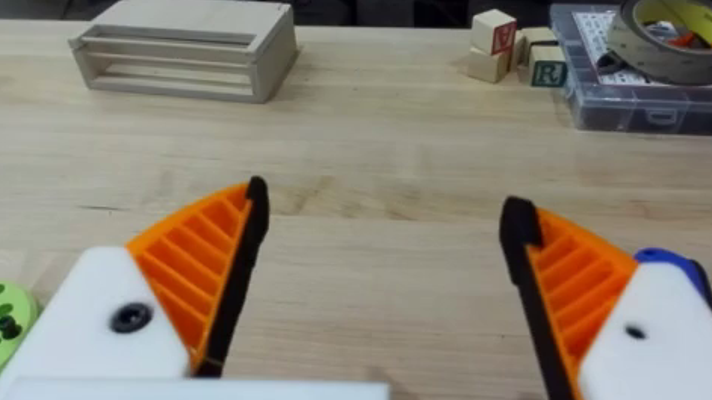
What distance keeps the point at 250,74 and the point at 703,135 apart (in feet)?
1.312

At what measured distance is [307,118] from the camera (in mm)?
501

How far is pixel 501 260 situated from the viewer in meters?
0.369

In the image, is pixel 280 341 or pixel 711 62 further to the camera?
pixel 711 62

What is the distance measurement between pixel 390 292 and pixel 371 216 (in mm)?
70

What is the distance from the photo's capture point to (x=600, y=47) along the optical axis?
1.659ft

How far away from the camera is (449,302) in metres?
0.346

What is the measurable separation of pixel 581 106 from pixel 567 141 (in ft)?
0.103

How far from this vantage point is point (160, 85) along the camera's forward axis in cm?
53.5

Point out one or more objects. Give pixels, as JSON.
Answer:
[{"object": "clear parts case", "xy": [652, 79]}]

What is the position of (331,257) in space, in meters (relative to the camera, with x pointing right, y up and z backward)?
(-0.016, -0.039, -0.377)

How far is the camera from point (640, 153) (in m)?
0.445

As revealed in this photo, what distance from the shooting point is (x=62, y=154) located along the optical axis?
0.474m

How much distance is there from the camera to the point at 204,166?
0.455m

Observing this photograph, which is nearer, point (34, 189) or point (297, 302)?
point (297, 302)

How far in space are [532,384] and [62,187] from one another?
0.371 metres

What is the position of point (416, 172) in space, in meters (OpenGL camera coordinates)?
(0.048, 0.022, -0.439)

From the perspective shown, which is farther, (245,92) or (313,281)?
(245,92)
